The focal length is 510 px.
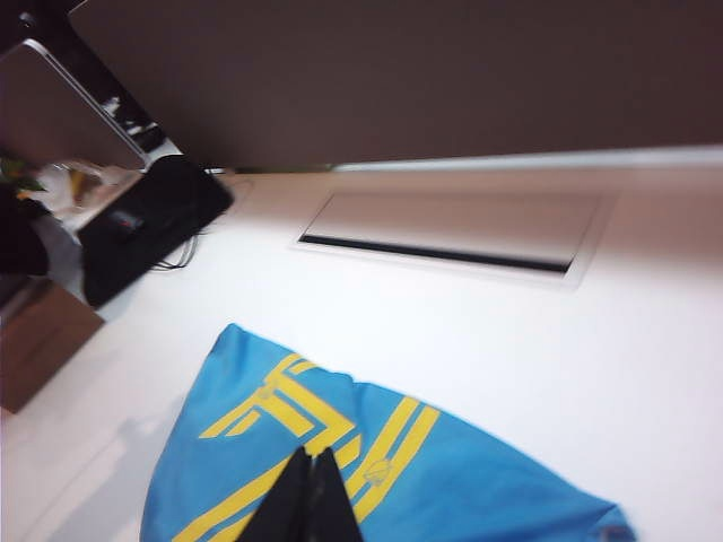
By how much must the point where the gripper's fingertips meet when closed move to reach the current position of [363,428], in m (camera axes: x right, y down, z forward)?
(0.005, 0.095, 0.332)

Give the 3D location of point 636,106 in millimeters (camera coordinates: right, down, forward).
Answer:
(219, -133, 421)

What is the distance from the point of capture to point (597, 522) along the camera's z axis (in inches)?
11.80

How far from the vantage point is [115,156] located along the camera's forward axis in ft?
3.82

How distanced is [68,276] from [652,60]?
100.3 cm

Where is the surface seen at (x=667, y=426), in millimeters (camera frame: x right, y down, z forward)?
(193, 101, 332)

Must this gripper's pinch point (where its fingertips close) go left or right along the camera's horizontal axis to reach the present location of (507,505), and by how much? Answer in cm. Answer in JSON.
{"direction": "right", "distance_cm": 10.0}

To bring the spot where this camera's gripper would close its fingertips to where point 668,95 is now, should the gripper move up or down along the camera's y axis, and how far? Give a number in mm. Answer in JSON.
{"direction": "up", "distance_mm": 172}

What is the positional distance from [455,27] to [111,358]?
2.044ft

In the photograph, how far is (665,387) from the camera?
0.35 meters

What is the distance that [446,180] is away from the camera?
619 millimetres

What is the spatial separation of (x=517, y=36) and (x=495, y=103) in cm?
7.9

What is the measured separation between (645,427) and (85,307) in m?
0.76

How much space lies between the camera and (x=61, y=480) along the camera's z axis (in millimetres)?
598

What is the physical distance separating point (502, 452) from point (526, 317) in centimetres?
12.1

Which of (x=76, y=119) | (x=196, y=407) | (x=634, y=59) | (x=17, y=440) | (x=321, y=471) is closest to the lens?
(x=321, y=471)

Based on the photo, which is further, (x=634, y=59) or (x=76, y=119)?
(x=76, y=119)

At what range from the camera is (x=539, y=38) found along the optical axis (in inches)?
15.92

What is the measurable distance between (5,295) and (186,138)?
370 millimetres

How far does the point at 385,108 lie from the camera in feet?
1.85

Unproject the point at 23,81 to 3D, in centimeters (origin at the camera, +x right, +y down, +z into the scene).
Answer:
(-70.5, -38.3, 105.0)

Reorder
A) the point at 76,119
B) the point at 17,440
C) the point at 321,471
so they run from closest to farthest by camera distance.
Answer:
the point at 321,471 → the point at 17,440 → the point at 76,119

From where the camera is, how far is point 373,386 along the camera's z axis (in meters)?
0.46

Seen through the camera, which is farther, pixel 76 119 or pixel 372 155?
pixel 76 119

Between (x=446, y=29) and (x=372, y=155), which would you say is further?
(x=372, y=155)

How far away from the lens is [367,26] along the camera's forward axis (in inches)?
18.66

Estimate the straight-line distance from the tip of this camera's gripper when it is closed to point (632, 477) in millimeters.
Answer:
300
